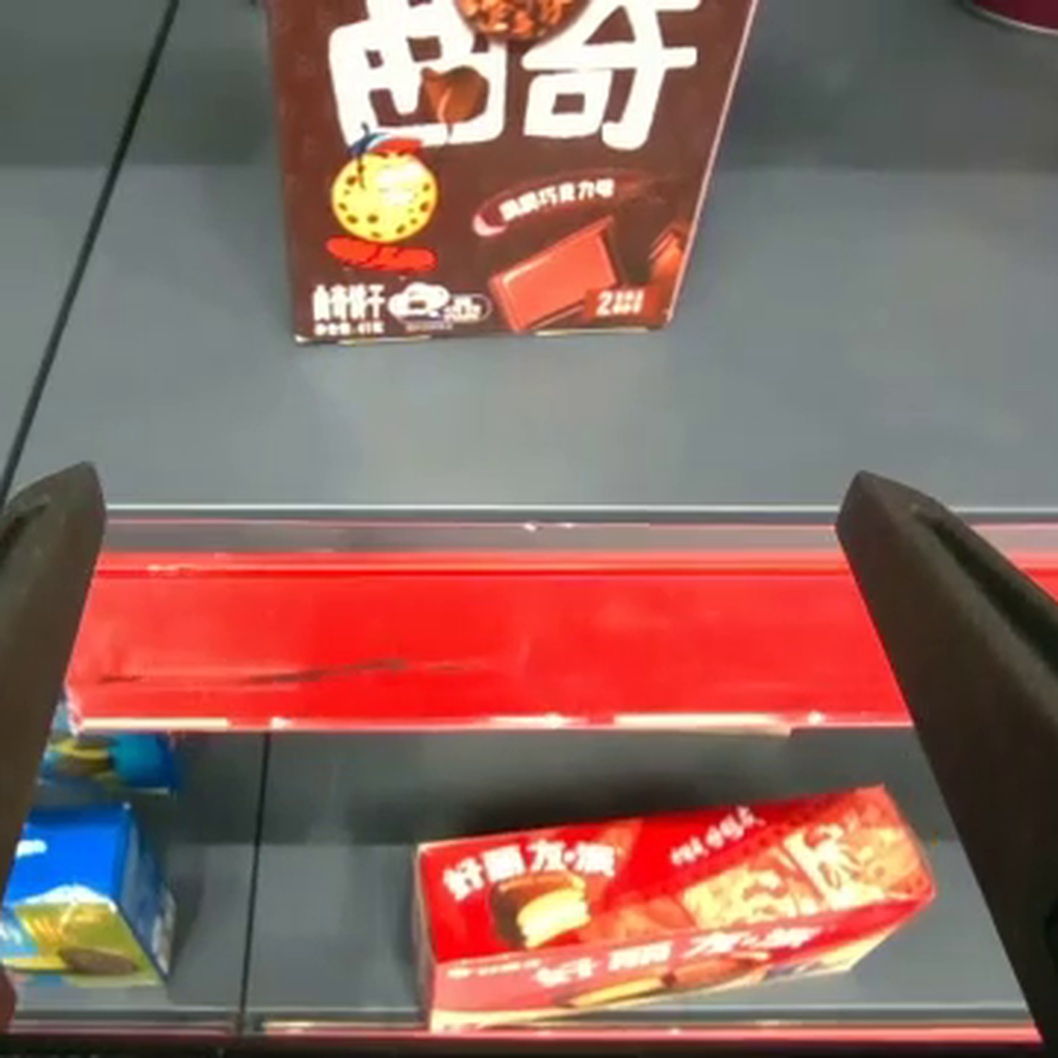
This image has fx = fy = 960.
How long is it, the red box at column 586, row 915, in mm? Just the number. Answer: 246
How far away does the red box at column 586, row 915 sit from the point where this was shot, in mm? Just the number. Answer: 455
